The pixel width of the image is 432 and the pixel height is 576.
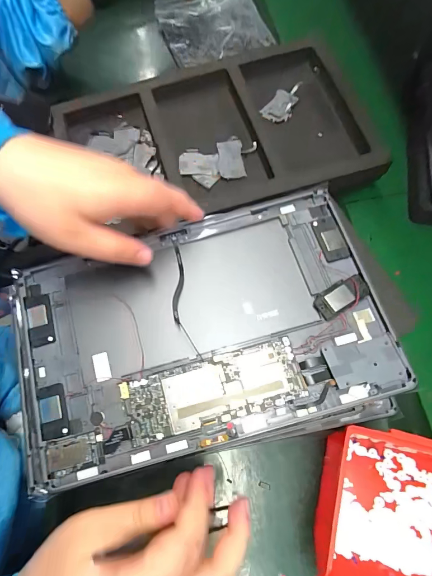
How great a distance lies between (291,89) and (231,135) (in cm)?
9.6

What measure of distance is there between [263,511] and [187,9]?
68.4 centimetres

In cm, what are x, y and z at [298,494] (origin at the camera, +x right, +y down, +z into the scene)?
(7.8, 20.0, 29.5)

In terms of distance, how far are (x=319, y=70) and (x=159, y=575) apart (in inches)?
20.94

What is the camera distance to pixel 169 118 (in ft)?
1.518

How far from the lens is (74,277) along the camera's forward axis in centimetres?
26.3

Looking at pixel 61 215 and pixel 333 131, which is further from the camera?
pixel 333 131

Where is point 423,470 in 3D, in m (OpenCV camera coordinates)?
(0.197, 0.177, 0.306)

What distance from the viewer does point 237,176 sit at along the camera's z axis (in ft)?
1.414

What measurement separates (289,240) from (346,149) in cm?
21.8

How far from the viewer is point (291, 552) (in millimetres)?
275

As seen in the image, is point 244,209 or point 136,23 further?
point 136,23

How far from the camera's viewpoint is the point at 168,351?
23.7 cm

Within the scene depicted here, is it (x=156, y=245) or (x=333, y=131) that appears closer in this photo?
(x=156, y=245)

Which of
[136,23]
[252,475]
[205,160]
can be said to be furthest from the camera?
[136,23]

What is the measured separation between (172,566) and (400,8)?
1.182 metres

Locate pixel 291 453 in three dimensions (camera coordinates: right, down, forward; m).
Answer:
(0.073, 0.165, 0.308)

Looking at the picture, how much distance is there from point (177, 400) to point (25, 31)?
47.7 centimetres

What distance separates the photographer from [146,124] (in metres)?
0.453

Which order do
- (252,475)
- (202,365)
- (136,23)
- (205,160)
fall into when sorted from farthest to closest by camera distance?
(136,23)
(205,160)
(252,475)
(202,365)

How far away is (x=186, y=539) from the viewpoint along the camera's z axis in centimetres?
15.4

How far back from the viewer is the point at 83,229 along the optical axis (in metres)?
0.215

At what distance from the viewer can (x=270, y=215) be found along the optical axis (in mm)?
286
